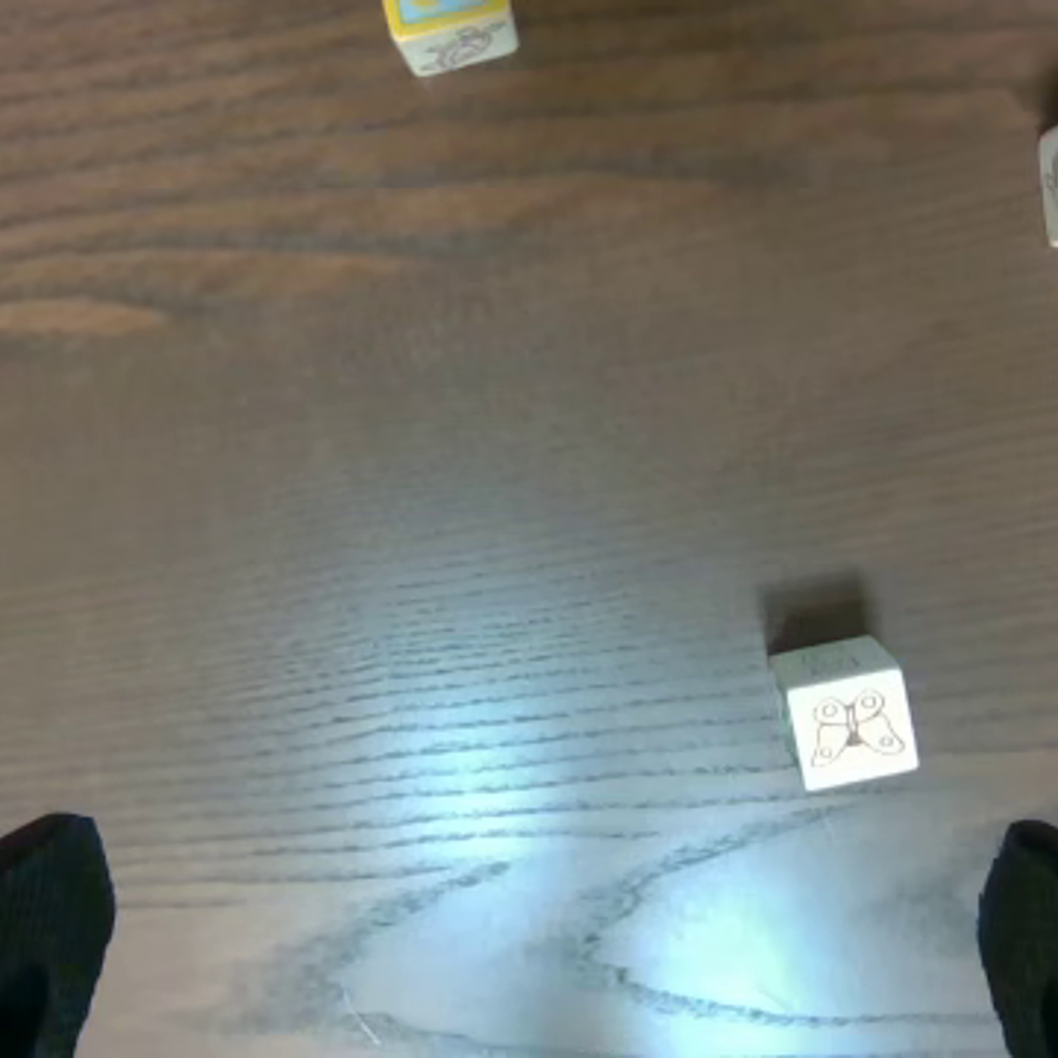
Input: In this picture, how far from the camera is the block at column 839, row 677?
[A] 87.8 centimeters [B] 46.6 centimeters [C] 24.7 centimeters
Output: C
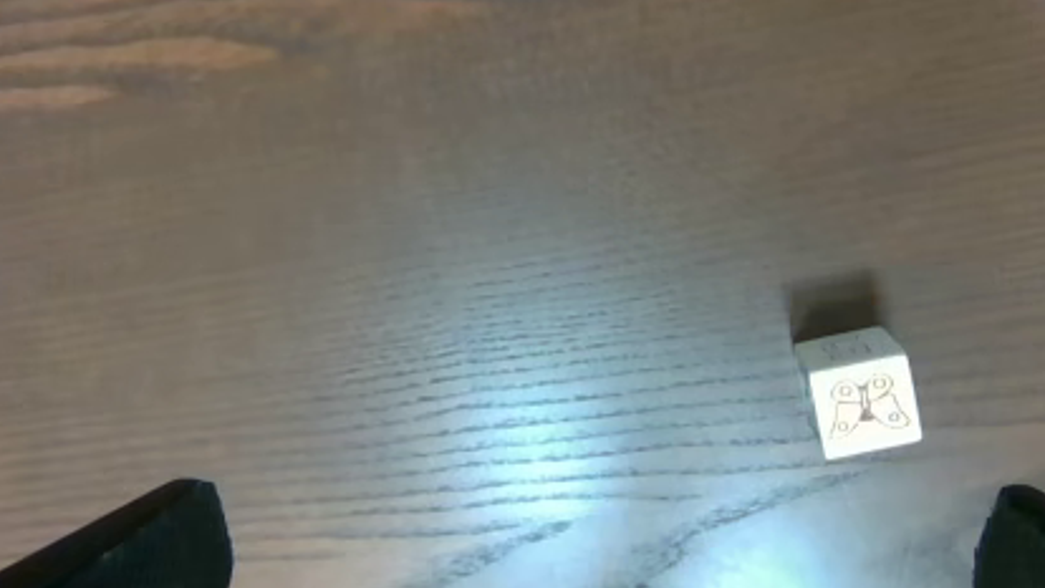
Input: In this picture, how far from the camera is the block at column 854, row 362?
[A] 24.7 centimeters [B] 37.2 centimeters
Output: A
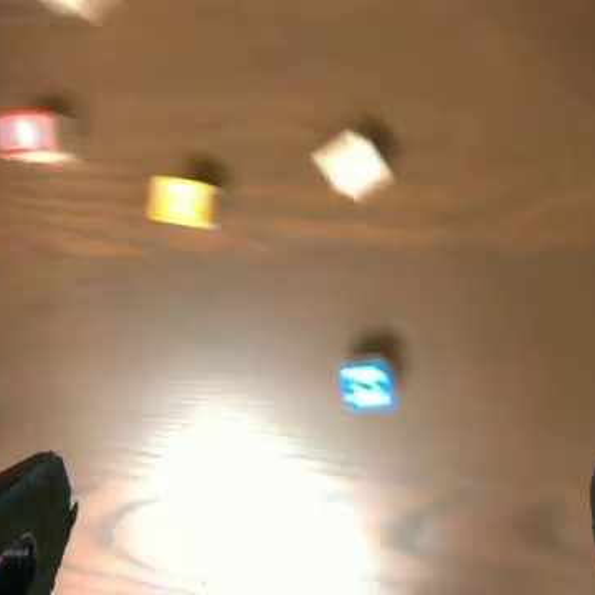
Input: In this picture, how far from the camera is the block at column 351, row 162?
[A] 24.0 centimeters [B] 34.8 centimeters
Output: B
